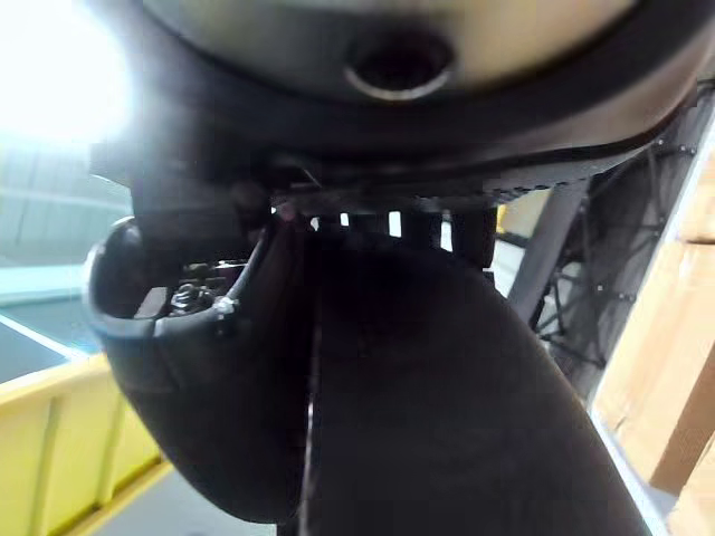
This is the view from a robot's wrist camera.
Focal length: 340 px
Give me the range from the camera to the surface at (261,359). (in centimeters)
6 cm

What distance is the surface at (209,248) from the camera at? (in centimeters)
7 cm

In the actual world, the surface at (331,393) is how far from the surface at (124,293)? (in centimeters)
4 cm

